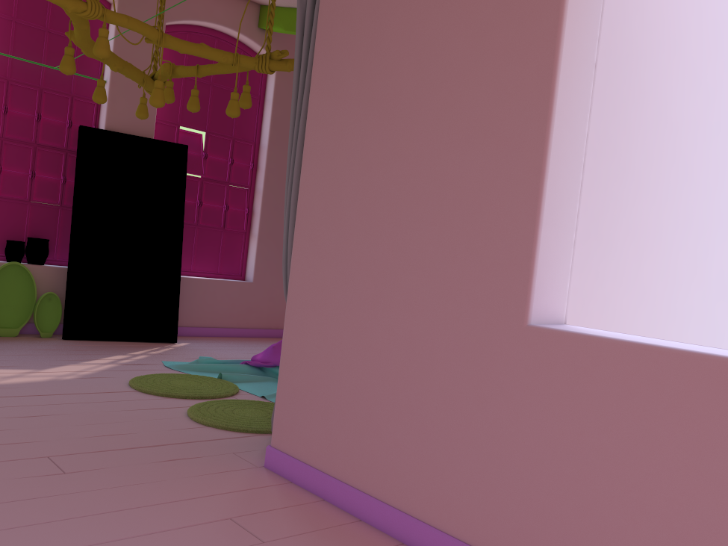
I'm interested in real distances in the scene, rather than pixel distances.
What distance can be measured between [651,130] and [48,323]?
595 centimetres

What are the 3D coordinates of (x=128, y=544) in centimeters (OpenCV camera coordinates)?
(-83, 95, 231)

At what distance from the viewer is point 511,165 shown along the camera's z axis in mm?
2366

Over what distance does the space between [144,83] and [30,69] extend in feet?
7.40

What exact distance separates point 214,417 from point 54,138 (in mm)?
4347

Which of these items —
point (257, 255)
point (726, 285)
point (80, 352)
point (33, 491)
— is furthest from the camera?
point (257, 255)

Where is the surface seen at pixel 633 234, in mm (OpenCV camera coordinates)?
(1161, -164, 2865)

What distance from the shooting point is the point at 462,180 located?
99.5 inches

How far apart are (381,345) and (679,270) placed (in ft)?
5.03

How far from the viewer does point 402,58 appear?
2.83 m

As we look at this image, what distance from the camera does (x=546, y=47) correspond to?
230cm

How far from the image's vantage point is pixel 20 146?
6.73m

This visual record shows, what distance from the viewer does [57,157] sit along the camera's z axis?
6.97 metres

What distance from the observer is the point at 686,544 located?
183cm

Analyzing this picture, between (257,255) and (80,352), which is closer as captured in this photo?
(80,352)

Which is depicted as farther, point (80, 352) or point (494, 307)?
point (80, 352)

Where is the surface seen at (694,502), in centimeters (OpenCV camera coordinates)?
(91, 63, 182)

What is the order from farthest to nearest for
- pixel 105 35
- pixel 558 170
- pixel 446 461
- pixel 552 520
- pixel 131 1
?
pixel 131 1 → pixel 105 35 → pixel 446 461 → pixel 558 170 → pixel 552 520

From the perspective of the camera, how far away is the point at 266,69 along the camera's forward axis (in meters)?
4.74

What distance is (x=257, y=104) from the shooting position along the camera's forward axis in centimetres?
852

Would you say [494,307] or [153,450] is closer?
[494,307]

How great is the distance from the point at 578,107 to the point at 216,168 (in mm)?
6441

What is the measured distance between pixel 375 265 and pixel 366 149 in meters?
0.53
